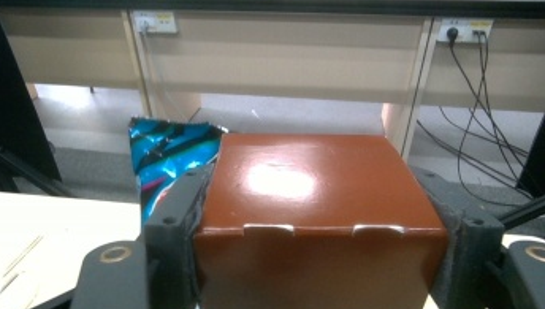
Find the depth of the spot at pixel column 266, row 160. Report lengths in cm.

9.5 centimeters

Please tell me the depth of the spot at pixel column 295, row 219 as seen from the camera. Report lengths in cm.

7.3 centimeters

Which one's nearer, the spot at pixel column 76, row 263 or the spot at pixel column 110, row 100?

the spot at pixel column 76, row 263

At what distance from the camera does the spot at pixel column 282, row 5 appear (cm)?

87.6 centimeters

